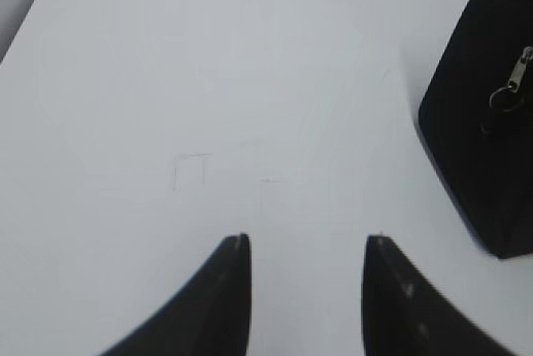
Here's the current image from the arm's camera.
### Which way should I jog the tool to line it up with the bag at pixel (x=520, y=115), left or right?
Confirmed: right.

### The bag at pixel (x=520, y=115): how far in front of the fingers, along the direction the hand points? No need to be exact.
207 mm in the pointing direction.

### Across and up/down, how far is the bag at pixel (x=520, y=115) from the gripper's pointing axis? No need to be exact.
Go 136 mm to the right and 27 mm down.

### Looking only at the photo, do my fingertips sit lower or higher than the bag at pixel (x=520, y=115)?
The fingertips are lower in the photo.

